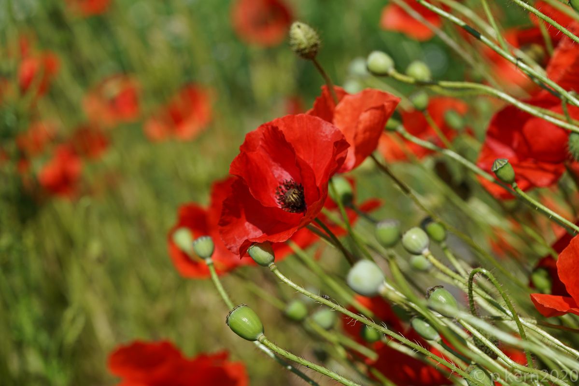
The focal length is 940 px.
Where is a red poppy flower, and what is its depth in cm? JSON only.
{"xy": [280, 180], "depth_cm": 39.3}
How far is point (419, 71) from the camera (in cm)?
39.7
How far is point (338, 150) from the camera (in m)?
0.35
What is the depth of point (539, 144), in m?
0.40
